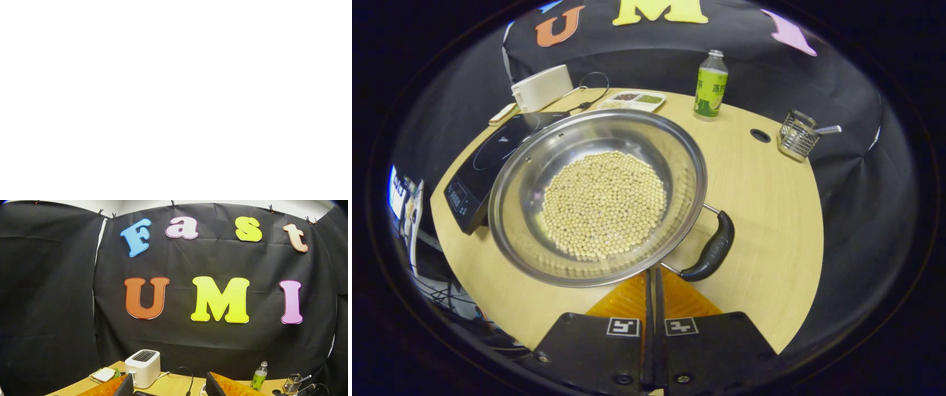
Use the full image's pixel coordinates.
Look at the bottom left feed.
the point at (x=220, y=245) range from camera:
0.814 metres.
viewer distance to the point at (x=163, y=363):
0.813 metres.
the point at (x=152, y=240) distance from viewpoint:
0.938 metres.
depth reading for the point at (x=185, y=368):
0.774 metres.
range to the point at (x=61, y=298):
0.715 metres.
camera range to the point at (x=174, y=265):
0.884 metres.
